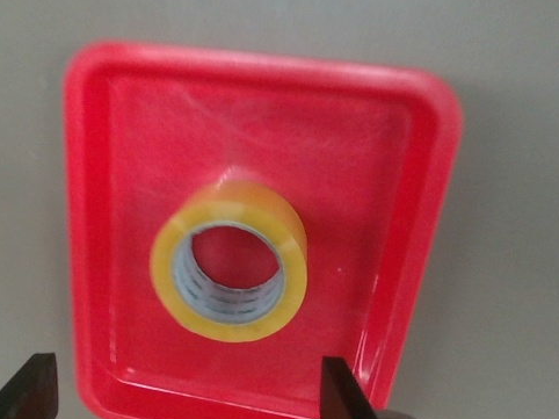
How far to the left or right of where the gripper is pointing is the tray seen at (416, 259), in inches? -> right: 5.8 inches
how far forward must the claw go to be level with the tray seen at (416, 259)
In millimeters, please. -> 149 millimeters
